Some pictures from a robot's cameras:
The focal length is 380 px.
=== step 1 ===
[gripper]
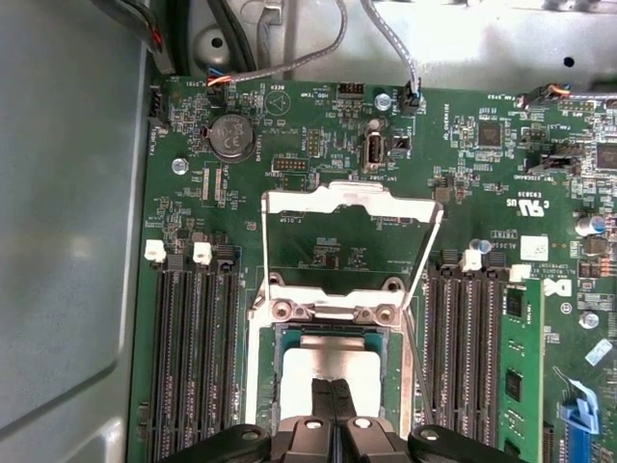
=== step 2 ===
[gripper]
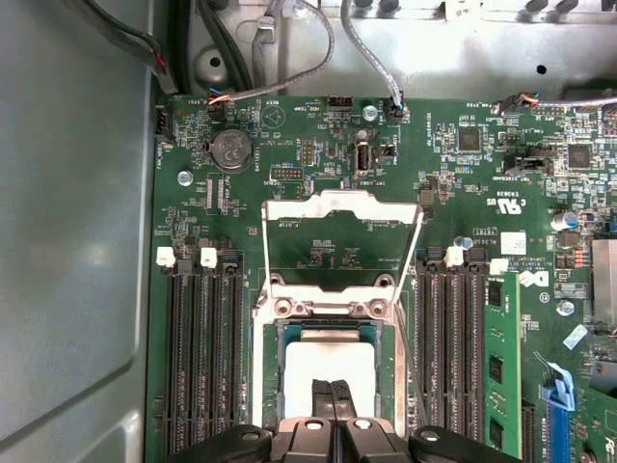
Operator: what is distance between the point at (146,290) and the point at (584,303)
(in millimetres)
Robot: ~223 millimeters
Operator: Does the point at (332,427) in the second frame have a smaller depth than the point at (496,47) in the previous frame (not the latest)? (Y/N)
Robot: Y
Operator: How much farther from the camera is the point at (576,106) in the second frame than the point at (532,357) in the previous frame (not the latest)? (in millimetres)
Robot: 50 millimeters
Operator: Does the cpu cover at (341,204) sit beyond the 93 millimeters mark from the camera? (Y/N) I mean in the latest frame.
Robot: Y
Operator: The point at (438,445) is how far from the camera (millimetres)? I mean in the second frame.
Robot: ~92 millimeters
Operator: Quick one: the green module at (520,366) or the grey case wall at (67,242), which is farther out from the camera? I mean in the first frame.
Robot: The green module
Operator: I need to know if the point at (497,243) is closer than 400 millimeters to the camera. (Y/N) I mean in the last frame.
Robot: Y
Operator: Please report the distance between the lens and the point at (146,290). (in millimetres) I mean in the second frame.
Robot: ~191 millimeters
